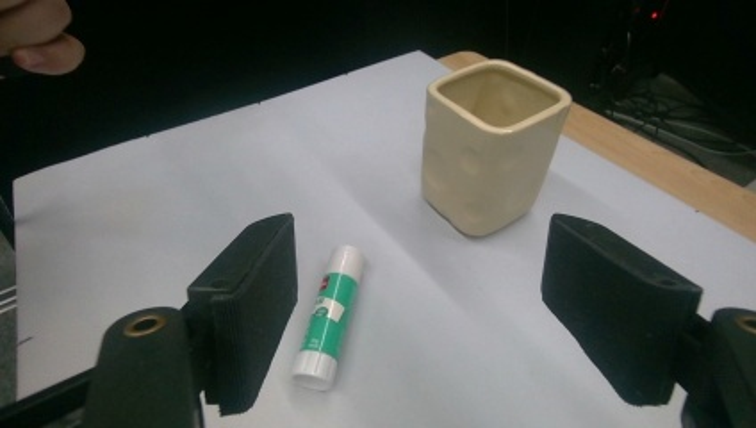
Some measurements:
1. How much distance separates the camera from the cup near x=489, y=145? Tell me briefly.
Its depth is about 0.247 metres.
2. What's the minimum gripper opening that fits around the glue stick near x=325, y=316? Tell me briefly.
Around 0.023 metres, I'd say.
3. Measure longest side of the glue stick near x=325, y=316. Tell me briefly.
Looks like 0.098 metres.
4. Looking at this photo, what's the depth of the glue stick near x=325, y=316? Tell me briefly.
I'd estimate 0.246 metres.
